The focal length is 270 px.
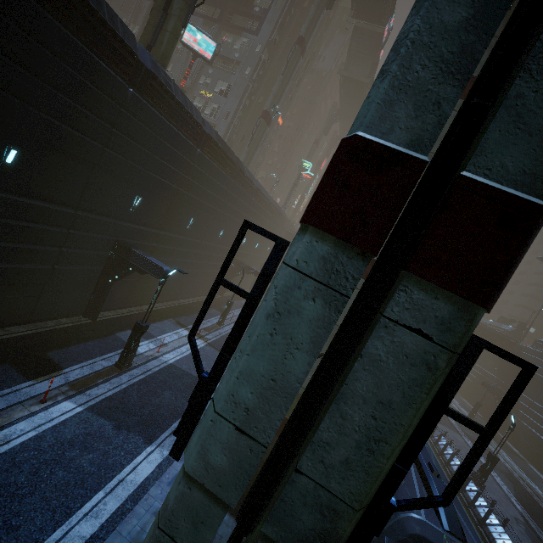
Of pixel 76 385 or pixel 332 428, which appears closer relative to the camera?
pixel 332 428

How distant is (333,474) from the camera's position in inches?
118

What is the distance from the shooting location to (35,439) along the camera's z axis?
844 centimetres

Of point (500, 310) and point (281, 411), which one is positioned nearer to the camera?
point (281, 411)

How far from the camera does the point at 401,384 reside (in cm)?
285

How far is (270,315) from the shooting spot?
10.5ft

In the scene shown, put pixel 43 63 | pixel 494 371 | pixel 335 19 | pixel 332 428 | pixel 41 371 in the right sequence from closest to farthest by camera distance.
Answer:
pixel 332 428, pixel 43 63, pixel 41 371, pixel 494 371, pixel 335 19

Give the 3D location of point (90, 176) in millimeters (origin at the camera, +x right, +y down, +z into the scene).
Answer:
(-8283, -4326, 12414)

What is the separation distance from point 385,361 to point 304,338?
2.92 feet

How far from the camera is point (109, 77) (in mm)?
10898

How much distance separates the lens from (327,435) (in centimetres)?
302

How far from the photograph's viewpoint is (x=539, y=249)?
7050cm

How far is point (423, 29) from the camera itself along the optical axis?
284 cm

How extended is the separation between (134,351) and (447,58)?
583 inches

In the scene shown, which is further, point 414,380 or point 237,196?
point 237,196

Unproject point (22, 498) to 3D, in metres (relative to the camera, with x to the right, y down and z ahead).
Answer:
(-6.41, 5.85, 6.99)

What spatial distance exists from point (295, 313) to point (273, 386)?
2.95ft

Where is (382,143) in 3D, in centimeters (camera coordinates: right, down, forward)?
(118, -136, 289)

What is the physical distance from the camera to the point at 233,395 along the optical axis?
10.8ft

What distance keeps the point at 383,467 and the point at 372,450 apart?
187 millimetres

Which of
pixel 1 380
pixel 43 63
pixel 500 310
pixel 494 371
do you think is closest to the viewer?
pixel 43 63

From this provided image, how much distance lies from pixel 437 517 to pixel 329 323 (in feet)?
22.0

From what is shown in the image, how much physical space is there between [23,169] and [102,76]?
466 cm
